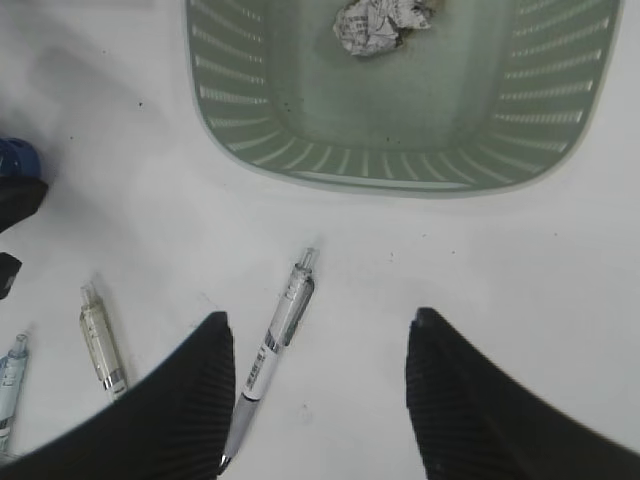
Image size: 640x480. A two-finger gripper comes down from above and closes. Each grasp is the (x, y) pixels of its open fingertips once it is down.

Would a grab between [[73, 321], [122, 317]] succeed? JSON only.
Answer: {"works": true}

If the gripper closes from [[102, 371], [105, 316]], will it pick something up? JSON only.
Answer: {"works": false, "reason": "too_narrow"}

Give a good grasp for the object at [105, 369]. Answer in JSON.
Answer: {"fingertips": [[77, 350], [130, 337]]}

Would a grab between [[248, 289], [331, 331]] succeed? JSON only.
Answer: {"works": true}

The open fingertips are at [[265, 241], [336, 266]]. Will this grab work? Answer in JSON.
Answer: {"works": false, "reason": "slips"}

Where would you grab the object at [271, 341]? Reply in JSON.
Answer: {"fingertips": [[234, 351], [297, 375]]}

